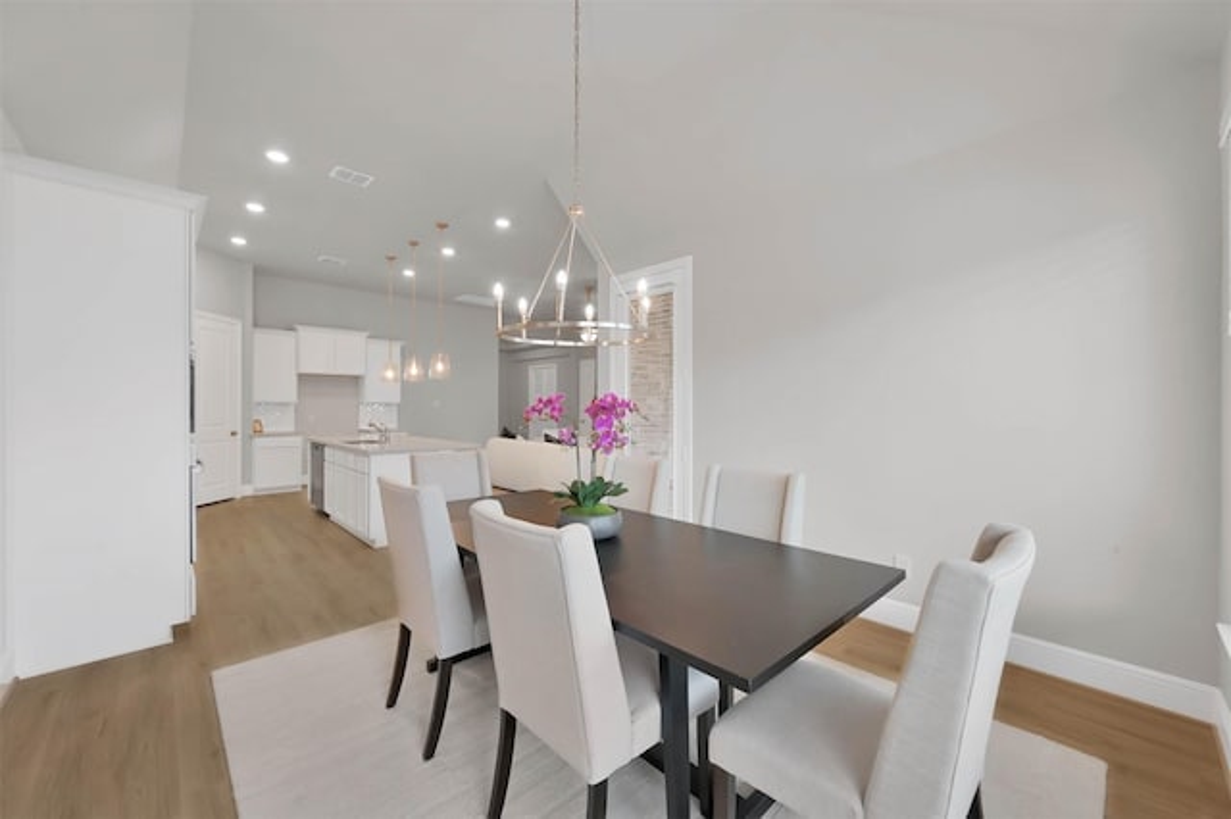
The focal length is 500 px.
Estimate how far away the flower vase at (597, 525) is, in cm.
198.0
